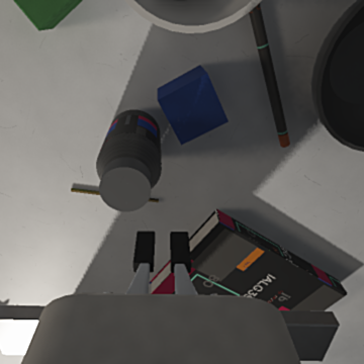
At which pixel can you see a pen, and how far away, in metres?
[269,74], 0.227 metres

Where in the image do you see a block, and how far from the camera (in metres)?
(191,104), 0.204 metres

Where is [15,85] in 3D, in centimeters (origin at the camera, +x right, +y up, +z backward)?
(-12.9, 7.5, -22.1)

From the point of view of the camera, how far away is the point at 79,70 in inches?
8.68

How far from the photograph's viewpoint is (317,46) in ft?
0.747

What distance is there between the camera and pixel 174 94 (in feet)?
0.654

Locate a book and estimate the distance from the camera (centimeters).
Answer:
(251, 269), 30.8 centimeters

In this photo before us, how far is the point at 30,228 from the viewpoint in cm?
28.8

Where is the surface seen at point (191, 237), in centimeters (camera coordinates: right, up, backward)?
(0.9, -5.6, -30.6)

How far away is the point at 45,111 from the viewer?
23.3cm

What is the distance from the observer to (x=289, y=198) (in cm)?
29.3

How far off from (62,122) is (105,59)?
0.207ft

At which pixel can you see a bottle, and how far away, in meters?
(129,161), 0.170 meters

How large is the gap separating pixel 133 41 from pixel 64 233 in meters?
0.191

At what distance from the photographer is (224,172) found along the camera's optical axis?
0.897ft

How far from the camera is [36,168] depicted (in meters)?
0.257
